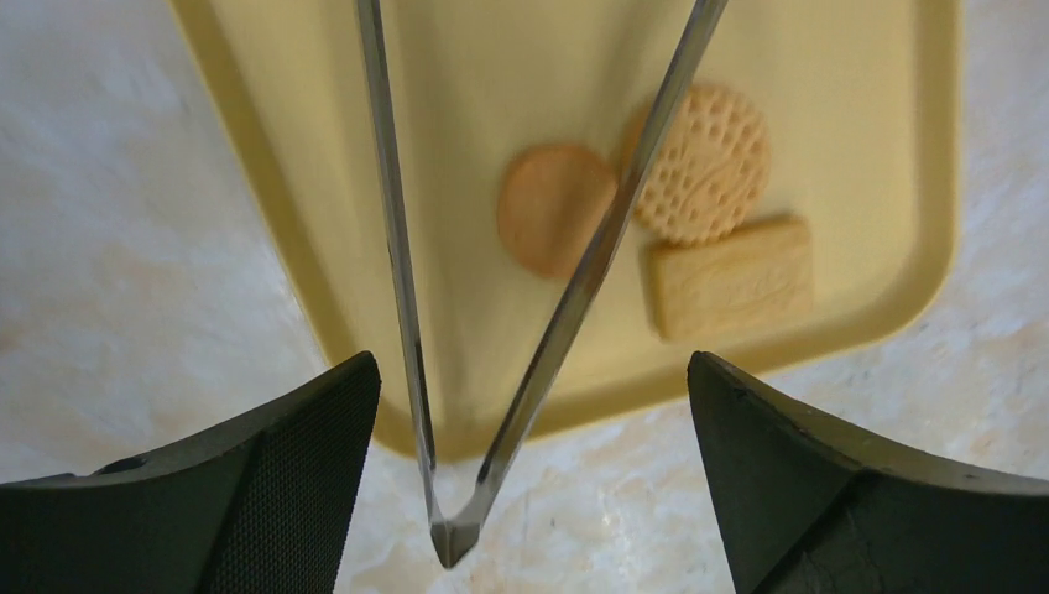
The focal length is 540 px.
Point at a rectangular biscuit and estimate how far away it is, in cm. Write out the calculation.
Position in the image: (734, 284)
Edges: (653, 299), (811, 264)
Apparent span = √((811 - 653)² + (299 - 264)²) = 162 px
Real span ≈ 5.6 cm
Distance = focal length × real span / apparent span = 540 × 5.6 / 162 = 18.7 cm
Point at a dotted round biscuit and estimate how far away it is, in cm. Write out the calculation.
Position in the image: (708, 176)
Edges: (678, 244), (745, 97)
Apparent span = √((745 - 678)² + (244 - 97)²) = 162 px
Real span ≈ 5.0 cm
Distance = focal length × real span / apparent span = 540 × 5.0 / 162 = 16.7 cm
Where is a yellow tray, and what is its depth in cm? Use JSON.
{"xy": [518, 74], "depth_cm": 16.5}
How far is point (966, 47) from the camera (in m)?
0.177
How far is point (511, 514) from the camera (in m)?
0.223
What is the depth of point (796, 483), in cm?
9.0
